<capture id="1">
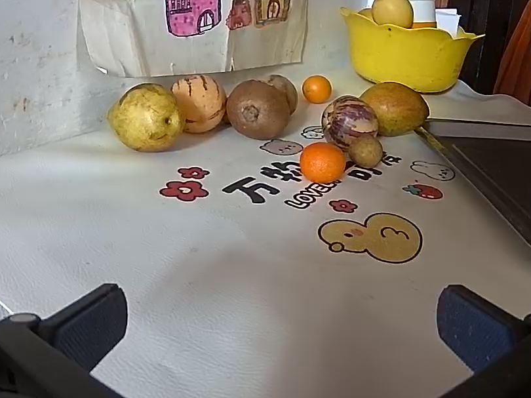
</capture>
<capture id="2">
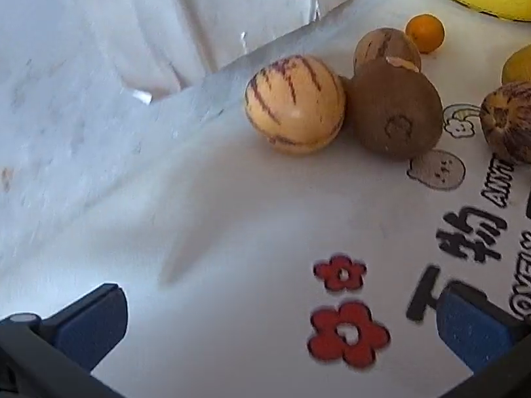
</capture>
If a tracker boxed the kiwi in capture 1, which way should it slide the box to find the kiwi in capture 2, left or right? right
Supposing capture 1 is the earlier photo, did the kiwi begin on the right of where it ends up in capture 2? no
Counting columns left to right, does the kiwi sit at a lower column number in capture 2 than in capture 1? no
